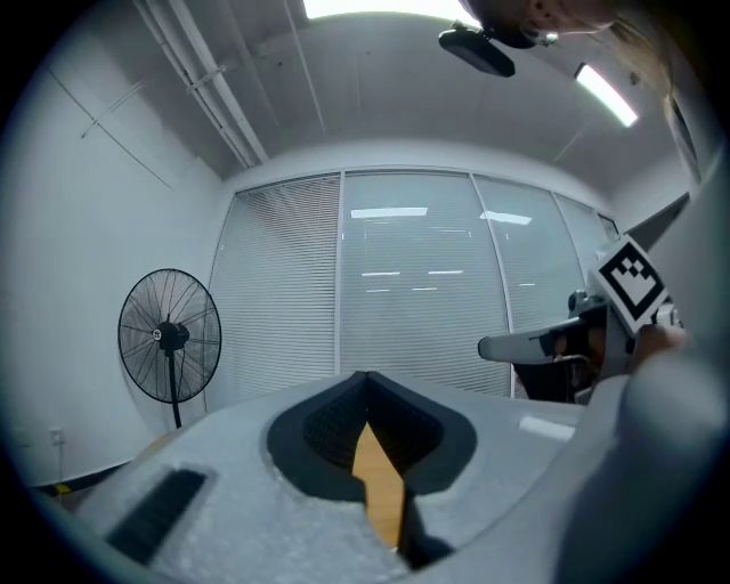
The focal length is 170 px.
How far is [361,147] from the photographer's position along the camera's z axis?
1332 millimetres

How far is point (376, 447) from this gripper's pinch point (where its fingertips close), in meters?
0.577

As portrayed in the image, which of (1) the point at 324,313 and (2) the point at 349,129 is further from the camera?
(2) the point at 349,129

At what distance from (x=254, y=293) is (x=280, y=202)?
2.517ft

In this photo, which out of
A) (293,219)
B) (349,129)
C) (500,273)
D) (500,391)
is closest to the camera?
(500,391)

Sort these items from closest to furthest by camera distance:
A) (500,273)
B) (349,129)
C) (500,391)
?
(500,391)
(500,273)
(349,129)

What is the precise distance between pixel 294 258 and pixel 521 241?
5.618 feet

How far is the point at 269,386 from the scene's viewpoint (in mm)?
908

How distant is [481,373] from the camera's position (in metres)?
0.868

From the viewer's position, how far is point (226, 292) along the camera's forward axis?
1.077 metres

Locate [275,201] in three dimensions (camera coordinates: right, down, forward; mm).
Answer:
(-750, -730, 1249)

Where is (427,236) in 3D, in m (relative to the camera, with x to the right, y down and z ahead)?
(0.413, -0.351, 1.092)

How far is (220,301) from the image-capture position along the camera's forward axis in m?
1.063

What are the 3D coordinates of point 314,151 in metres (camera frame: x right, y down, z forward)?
(-0.493, -1.327, 1.360)

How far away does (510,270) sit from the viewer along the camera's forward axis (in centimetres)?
100.2

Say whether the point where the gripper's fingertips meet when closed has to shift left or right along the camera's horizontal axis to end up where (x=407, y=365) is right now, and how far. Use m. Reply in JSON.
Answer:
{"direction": "right", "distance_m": 0.231}

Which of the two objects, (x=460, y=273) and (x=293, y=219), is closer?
(x=460, y=273)

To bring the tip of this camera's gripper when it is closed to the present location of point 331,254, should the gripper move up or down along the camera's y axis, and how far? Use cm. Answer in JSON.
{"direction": "up", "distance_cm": 27.4}

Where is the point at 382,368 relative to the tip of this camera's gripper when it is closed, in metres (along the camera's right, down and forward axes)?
(0.088, 0.399, 0.803)

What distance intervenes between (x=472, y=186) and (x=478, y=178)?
15.2cm

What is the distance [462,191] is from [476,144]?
86.2 centimetres

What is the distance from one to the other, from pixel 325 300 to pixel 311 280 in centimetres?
16.5

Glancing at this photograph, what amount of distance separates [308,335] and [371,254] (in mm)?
632

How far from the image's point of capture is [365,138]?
53.75 inches

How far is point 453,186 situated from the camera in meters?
1.192

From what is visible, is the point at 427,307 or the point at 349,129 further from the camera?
the point at 349,129

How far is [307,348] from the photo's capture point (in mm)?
958
